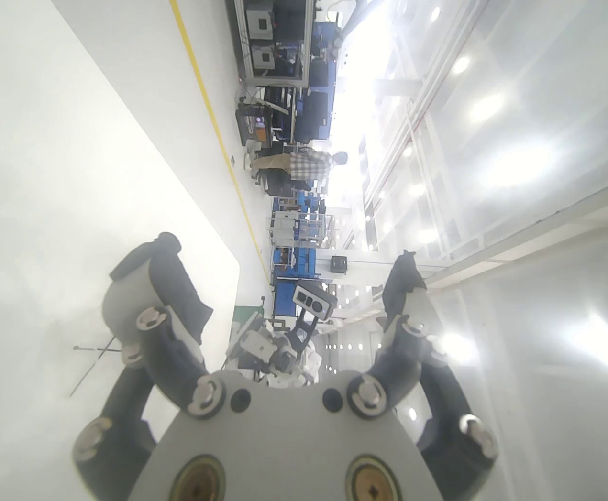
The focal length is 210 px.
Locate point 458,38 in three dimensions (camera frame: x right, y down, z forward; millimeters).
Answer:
(2906, -4033, 4194)

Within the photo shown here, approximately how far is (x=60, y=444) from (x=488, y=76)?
5.558m

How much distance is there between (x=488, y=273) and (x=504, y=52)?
3390 millimetres

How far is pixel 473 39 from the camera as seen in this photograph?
405.4cm

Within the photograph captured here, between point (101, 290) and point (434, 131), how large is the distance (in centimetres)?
621.3

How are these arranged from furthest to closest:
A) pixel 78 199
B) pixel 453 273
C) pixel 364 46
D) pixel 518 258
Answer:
pixel 364 46, pixel 453 273, pixel 518 258, pixel 78 199

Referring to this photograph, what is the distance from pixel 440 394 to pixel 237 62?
358.3cm

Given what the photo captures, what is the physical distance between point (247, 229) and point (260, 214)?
108.1 cm

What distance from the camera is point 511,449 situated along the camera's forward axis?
292.6 cm

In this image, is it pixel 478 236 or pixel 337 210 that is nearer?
pixel 478 236

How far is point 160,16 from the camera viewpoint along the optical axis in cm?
120.5

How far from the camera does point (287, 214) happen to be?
5.667 metres

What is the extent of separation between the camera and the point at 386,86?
542.1cm

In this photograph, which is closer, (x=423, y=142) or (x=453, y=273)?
(x=453, y=273)

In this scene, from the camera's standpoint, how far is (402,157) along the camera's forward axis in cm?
593.1

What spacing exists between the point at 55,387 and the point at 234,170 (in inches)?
113.32

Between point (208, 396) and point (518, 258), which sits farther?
point (518, 258)

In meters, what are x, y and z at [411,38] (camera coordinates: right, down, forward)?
(2.577, -5.172, 5.312)

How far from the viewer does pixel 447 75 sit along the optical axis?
4.570 meters

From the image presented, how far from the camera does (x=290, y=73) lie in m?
2.817

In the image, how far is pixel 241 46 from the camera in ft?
8.151

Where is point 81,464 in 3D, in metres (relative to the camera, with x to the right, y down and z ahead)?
(-0.065, 0.062, 0.059)

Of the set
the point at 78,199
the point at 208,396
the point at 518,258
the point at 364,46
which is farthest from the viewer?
the point at 364,46
